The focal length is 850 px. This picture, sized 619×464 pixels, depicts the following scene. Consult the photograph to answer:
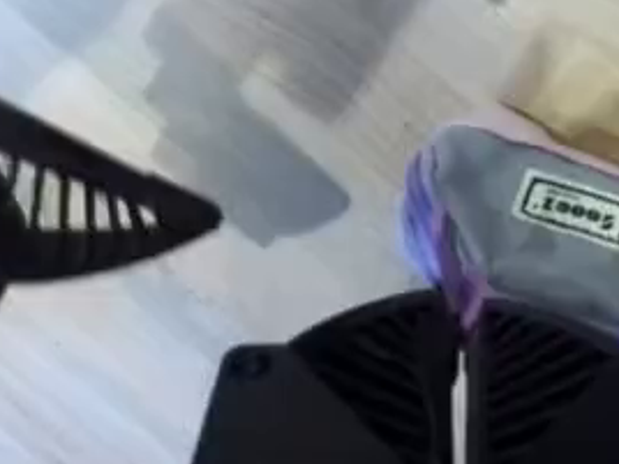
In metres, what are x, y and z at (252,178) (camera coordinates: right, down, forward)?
(-0.023, -0.022, 0.366)

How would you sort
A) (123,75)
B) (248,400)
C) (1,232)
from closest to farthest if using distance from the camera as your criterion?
(248,400), (1,232), (123,75)

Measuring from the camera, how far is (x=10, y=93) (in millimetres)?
401

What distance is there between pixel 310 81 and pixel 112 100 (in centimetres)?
9.1

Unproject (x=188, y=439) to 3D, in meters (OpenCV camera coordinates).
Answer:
(-0.053, 0.093, 0.392)

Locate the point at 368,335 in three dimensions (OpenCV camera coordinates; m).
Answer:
(0.012, 0.020, 0.167)

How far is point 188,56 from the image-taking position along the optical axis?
0.369m

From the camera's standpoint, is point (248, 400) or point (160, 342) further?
point (160, 342)

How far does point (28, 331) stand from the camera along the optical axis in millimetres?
414

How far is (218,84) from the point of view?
366mm

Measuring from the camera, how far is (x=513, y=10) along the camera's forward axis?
1.044 ft

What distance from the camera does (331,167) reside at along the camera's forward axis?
1.156ft

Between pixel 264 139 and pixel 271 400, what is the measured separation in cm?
22.7

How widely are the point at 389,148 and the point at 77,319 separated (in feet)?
0.543

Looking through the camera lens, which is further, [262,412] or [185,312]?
[185,312]

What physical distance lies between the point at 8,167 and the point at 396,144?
0.509ft

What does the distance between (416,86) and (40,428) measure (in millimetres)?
238

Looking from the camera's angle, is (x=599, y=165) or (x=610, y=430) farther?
(x=599, y=165)

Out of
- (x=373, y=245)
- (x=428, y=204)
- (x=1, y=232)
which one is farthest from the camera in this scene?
(x=373, y=245)

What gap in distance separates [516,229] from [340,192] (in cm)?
10.7

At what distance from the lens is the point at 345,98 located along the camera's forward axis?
13.65 inches

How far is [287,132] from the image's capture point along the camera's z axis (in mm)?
358

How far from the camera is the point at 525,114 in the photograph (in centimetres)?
32.1
